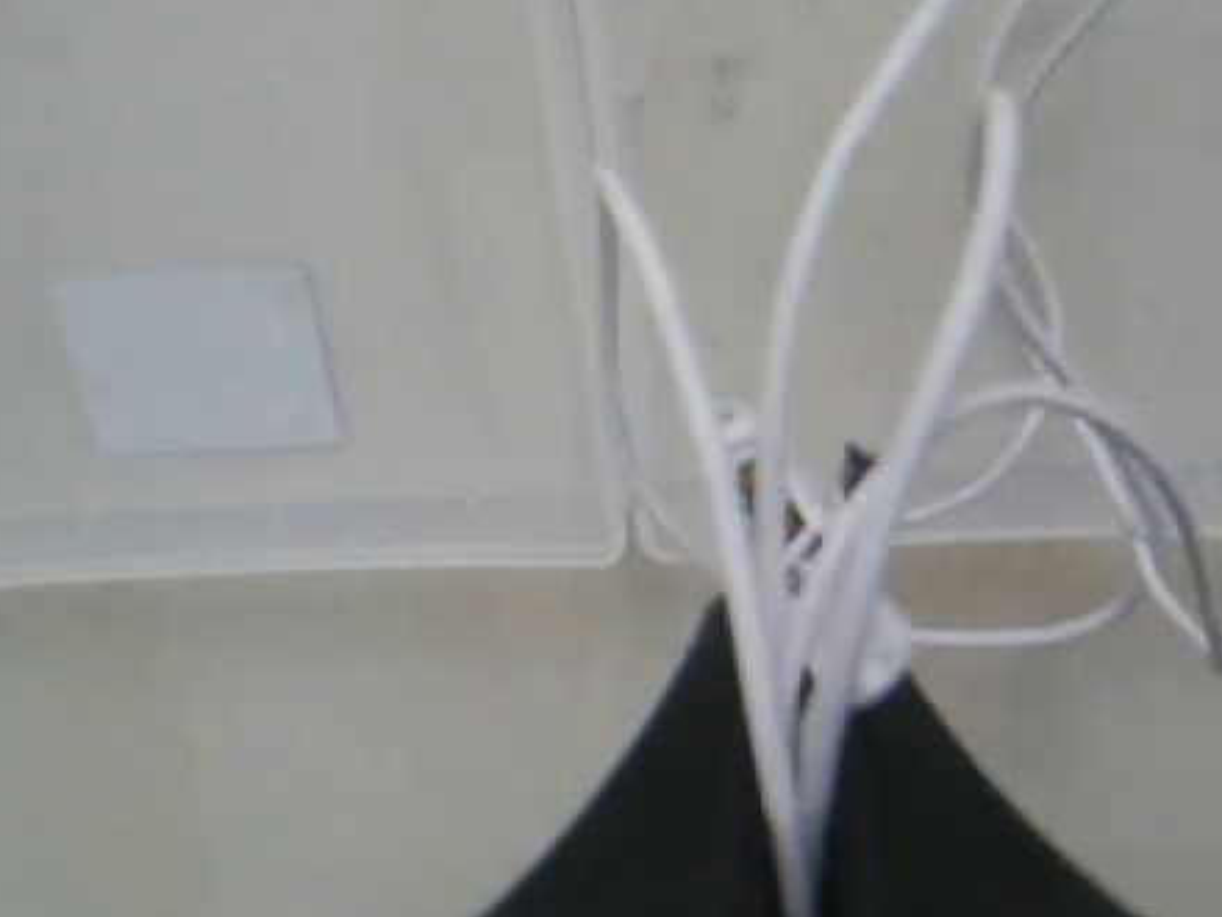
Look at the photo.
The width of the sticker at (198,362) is 31 mm.
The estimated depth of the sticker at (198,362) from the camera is 172 mm.
